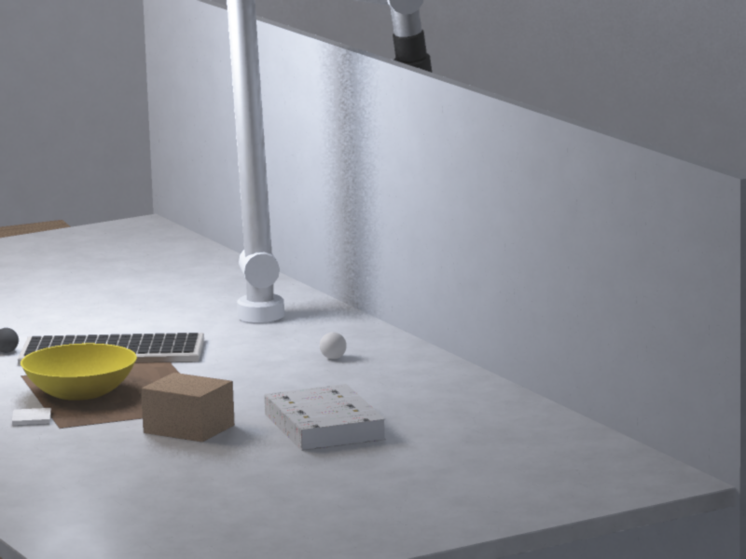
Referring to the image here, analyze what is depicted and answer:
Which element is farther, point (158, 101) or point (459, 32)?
point (459, 32)

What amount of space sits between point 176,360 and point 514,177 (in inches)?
26.58

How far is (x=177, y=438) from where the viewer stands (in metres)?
4.93

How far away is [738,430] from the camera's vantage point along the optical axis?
460.8 cm

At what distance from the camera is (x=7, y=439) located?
4.95 meters

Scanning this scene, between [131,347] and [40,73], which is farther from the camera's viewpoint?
[40,73]

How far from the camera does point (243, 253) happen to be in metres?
5.56

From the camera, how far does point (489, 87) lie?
24.198 feet

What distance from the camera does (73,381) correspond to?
507.8cm

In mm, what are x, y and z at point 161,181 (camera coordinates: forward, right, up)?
(6270, -412, 192)

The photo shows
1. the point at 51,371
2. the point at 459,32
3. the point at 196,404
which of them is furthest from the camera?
the point at 459,32

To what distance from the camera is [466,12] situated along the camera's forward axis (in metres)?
7.35

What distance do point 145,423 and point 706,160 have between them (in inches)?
100.27

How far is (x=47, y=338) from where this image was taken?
17.809 ft

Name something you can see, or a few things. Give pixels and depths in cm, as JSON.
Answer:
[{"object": "ball", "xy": [333, 346], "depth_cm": 529.3}, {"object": "tile", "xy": [31, 416], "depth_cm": 503.2}]

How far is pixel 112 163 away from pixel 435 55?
92.2 cm

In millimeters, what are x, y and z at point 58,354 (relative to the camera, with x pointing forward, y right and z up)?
(5237, -513, -122)

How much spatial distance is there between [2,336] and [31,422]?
1.313 ft
